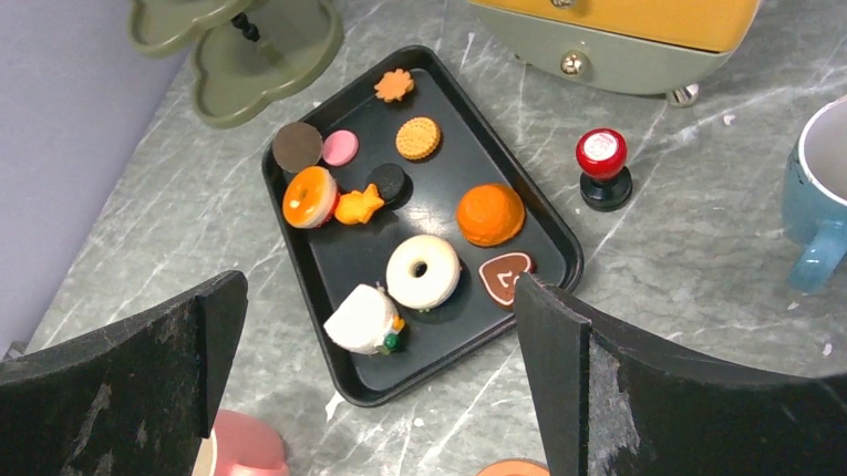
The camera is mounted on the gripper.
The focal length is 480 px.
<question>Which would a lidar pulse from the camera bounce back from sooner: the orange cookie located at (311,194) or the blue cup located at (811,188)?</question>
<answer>the blue cup</answer>
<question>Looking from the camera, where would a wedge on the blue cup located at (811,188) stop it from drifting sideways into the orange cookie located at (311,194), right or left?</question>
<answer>left</answer>
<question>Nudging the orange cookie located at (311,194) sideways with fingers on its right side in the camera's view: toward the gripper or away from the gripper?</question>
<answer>away from the gripper</answer>
